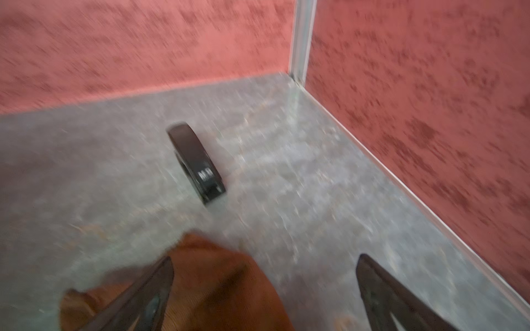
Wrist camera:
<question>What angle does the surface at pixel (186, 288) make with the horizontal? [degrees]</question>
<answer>approximately 10°</answer>
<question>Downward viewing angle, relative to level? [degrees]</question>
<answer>approximately 46°</answer>
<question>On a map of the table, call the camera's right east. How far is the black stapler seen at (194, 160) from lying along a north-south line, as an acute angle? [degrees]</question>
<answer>approximately 37°</answer>
